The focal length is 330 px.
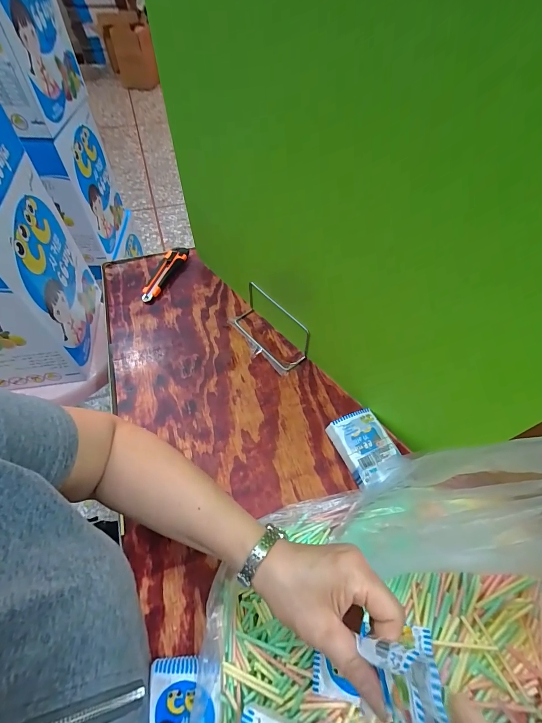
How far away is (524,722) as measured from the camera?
0.270 meters

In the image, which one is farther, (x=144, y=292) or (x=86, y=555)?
(x=144, y=292)

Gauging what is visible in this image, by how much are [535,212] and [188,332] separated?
54.4 cm

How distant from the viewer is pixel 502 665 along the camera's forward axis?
0.289 meters

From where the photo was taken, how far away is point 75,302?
0.728m

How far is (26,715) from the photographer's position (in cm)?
15.7

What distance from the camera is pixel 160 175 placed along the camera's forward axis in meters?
2.023

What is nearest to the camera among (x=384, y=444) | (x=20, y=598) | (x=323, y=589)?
(x=20, y=598)

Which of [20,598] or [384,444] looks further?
[384,444]

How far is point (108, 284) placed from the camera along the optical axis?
26.00 inches

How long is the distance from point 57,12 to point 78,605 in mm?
1358

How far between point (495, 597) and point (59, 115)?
47.63 inches

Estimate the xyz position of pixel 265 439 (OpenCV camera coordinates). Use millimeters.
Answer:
(-8, 117, 485)

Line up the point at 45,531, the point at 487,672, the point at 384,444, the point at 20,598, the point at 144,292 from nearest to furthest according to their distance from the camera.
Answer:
the point at 20,598, the point at 45,531, the point at 487,672, the point at 384,444, the point at 144,292

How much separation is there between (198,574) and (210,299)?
1.495 ft

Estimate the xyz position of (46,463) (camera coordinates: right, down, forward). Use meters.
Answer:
(-0.167, 0.076, 0.242)

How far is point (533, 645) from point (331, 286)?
536mm

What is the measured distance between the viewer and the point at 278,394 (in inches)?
20.85

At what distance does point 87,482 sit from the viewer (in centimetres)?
30.7

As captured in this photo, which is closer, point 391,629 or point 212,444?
point 391,629

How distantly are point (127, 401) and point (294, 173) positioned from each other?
0.393 metres

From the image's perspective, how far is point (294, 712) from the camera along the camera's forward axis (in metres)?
0.293

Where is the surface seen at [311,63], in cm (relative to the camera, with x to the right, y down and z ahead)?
(1.9, -14.0, 15.2)
